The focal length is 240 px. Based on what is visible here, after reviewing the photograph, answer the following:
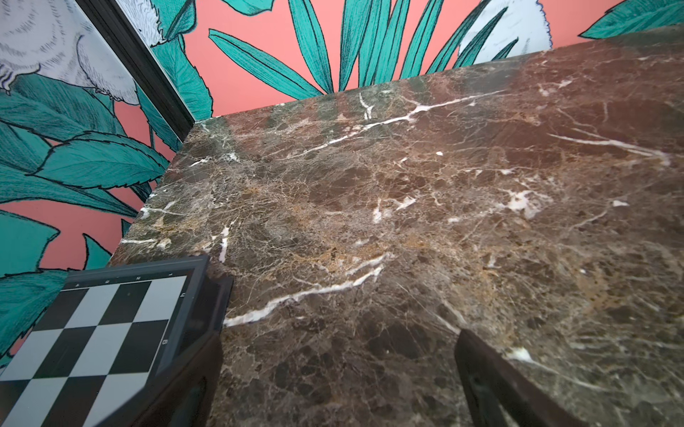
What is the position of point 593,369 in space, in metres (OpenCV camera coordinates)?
(0.135, 0.080, 0.126)

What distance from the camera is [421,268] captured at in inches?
6.97

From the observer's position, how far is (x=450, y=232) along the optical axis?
0.623ft

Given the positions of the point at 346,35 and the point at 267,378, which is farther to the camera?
the point at 346,35

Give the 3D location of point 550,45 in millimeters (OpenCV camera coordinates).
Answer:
(321, -227, 358)

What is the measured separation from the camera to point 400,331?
0.509 feet

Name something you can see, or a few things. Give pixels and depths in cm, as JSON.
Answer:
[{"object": "flat black-and-white checkerboard", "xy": [93, 332], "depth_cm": 15.6}]

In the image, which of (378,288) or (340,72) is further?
(340,72)

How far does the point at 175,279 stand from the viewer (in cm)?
17.1

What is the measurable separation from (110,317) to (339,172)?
0.692ft

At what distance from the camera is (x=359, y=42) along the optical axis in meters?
0.360

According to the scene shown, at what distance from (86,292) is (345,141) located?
26.3cm

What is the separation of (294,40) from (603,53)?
0.400 meters

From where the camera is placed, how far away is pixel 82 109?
300mm

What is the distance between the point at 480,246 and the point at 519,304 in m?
0.041

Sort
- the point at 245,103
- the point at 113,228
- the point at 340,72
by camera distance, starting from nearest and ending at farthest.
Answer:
1. the point at 113,228
2. the point at 340,72
3. the point at 245,103

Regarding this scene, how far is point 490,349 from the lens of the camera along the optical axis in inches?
3.09

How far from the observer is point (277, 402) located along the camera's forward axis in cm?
14.5
